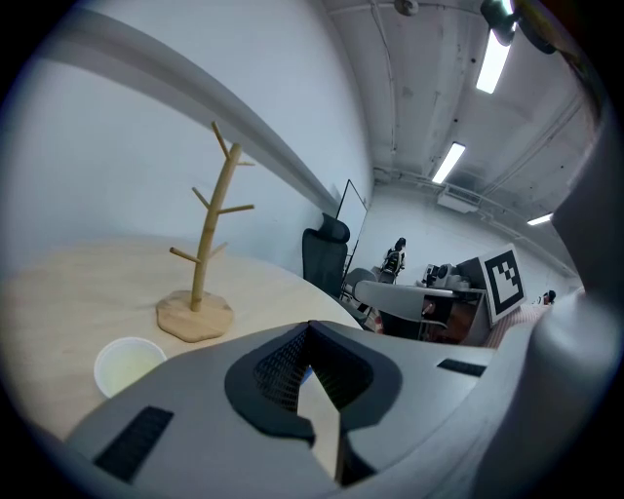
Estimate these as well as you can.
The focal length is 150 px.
Along the camera's viewing axis, the tree at x=208, y=238 is 23 cm out.
Comparing the spot at pixel x=336, y=153 with the spot at pixel x=401, y=130, the object at greater depth is the spot at pixel x=401, y=130.
In terms of distance to the camera, between the spot at pixel x=396, y=223 and the spot at pixel x=343, y=139 the larger belongs to the spot at pixel x=396, y=223.
Comparing the spot at pixel x=235, y=329 with the spot at pixel x=214, y=141, the nearer to the camera is the spot at pixel x=235, y=329.
Along the camera's viewing axis, the spot at pixel x=377, y=308 is 12 cm out.
The straight-line distance between the tree at x=208, y=238 and the spot at pixel x=336, y=153 is 161 cm.
